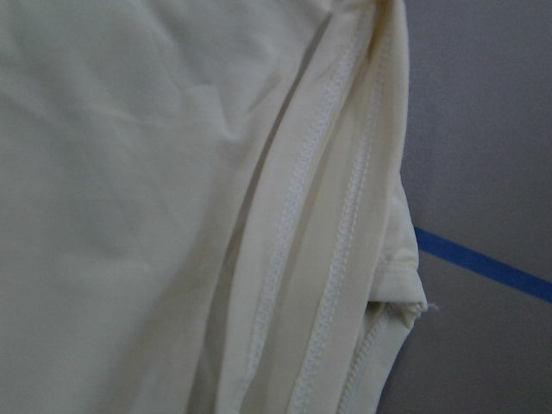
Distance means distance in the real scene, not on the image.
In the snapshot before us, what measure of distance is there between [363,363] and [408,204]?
7.6cm

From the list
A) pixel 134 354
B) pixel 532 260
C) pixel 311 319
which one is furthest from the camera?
pixel 532 260

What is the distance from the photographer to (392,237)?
0.179 metres

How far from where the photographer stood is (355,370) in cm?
17.0

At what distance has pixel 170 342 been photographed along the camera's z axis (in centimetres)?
15.3

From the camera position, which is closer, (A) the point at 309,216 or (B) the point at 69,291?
(B) the point at 69,291

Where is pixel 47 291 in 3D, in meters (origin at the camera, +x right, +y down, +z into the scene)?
(-0.085, 0.032, 0.148)

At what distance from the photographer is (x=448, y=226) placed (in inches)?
7.67

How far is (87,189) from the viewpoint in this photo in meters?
0.157

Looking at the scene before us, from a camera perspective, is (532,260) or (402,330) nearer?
(402,330)

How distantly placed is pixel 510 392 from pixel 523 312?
0.124 ft

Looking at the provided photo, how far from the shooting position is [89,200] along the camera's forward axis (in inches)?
6.17

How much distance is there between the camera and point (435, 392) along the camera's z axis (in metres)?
0.176

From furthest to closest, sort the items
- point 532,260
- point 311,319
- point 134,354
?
point 532,260 > point 311,319 > point 134,354

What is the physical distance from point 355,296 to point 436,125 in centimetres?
9.9

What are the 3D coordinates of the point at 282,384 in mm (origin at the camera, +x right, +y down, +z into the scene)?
(2, 72, 160)

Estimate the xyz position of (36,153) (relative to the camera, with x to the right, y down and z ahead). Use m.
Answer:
(-0.092, -0.020, 0.153)

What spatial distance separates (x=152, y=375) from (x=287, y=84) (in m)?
0.137

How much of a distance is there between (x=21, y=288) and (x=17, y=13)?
0.360 ft

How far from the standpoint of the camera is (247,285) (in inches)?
6.52

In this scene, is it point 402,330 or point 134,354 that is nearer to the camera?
point 134,354

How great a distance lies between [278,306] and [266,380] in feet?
0.095

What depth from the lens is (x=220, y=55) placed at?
0.599 feet
